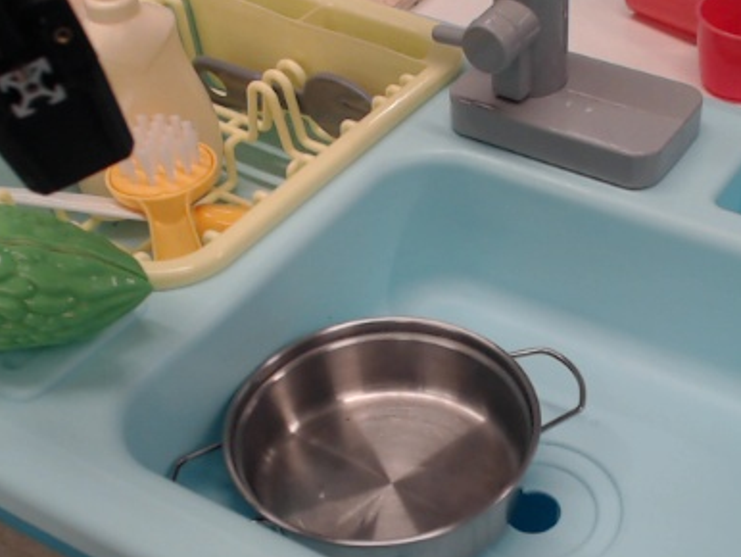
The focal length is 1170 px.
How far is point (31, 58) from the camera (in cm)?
23.0
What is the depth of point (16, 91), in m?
0.233
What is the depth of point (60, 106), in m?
0.259
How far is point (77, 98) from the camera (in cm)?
26.0
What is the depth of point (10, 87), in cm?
23.2
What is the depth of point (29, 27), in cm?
23.3
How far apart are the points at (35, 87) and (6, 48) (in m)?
0.009
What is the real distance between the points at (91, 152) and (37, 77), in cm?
3.8
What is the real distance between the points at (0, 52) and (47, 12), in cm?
1.3
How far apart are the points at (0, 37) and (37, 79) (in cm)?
1.0
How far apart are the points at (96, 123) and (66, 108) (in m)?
0.008
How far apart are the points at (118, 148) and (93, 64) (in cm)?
2.6
